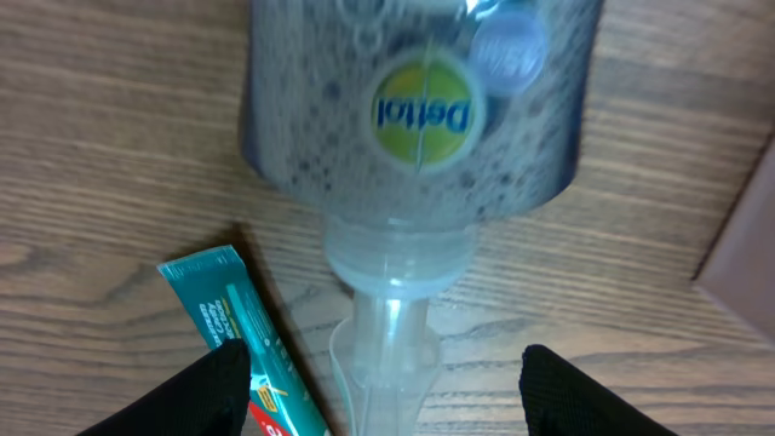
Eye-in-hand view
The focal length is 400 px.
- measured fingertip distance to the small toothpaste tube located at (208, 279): 7 cm
